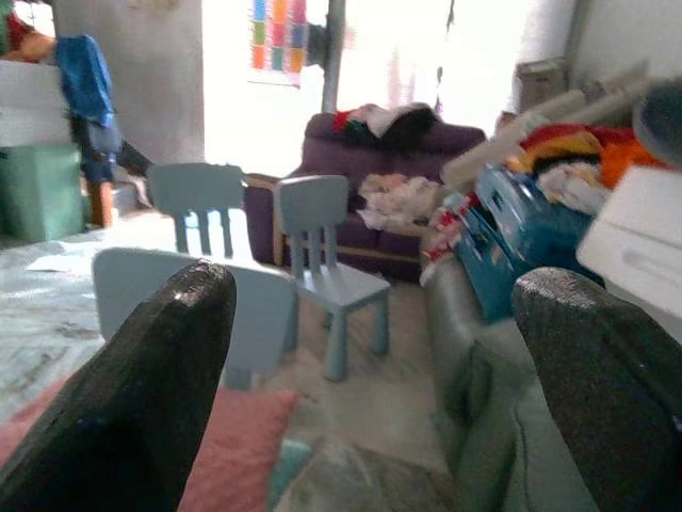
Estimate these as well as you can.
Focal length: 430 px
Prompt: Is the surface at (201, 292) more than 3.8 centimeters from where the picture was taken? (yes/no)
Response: Yes

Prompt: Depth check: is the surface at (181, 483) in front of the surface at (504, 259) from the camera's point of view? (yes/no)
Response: Yes

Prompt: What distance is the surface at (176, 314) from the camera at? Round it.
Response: 7 centimeters

